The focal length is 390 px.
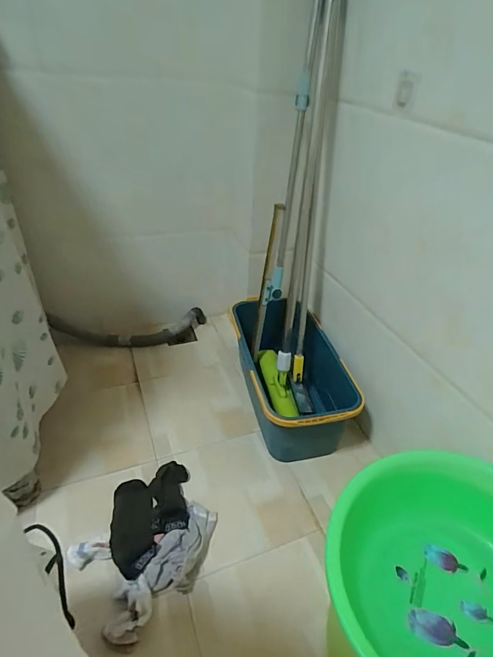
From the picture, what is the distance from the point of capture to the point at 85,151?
121.0 centimetres

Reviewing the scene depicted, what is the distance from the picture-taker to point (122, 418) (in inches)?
41.78

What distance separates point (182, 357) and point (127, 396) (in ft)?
0.716

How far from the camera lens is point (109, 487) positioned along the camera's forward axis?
2.880 ft

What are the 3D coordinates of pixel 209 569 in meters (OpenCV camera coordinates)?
(-0.071, 0.475, 0.745)

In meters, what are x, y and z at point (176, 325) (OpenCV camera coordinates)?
(-0.242, -0.006, 1.384)

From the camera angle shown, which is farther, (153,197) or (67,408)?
(153,197)

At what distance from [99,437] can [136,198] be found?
0.779 metres

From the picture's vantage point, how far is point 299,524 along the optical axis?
32.18 inches

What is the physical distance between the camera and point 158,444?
99.8 cm

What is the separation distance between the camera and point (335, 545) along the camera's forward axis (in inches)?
18.64

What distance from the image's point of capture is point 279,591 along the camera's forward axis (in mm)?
718

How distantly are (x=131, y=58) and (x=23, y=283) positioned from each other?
59.8 centimetres

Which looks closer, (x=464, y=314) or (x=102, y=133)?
(x=464, y=314)

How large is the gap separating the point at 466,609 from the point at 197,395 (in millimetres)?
801

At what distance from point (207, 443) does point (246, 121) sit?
0.868m

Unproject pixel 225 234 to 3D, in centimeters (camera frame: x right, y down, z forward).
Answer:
(-6.6, -30.8, 130.5)

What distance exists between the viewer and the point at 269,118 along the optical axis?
3.363 feet

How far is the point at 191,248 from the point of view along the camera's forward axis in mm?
1355

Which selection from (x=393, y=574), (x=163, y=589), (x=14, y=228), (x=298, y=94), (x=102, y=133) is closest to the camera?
(x=393, y=574)

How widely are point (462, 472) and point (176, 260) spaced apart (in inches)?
44.36

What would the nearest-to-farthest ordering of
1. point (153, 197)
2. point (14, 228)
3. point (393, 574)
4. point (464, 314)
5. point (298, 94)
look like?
point (393, 574) < point (464, 314) < point (298, 94) < point (14, 228) < point (153, 197)

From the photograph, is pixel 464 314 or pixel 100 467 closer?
pixel 464 314
